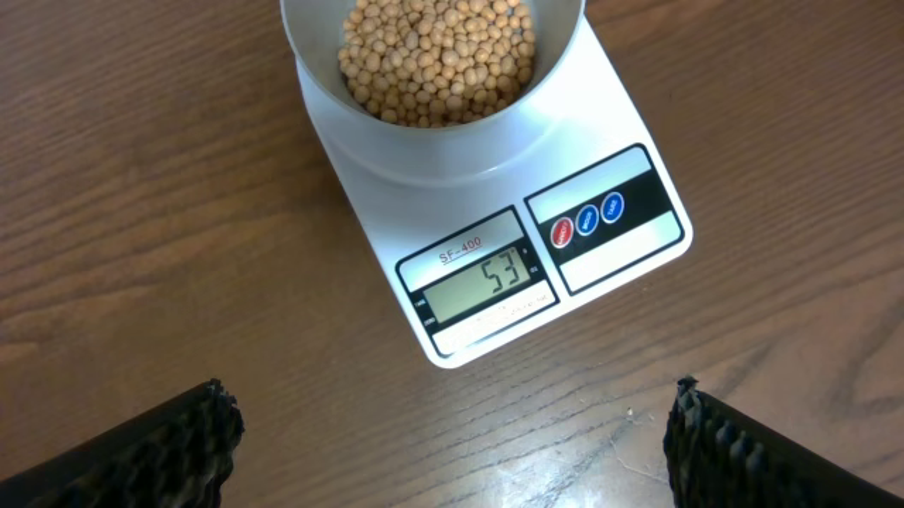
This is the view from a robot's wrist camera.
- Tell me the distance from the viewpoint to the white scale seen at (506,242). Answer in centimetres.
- Around 23.1 centimetres.
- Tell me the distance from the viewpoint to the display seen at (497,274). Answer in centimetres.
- Around 23.2 centimetres.
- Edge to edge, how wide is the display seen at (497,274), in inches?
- Probably around 0.7 inches.
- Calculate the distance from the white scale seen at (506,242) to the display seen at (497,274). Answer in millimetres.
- That's roughly 17 millimetres.
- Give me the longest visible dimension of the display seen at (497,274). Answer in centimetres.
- Approximately 5.1 centimetres.
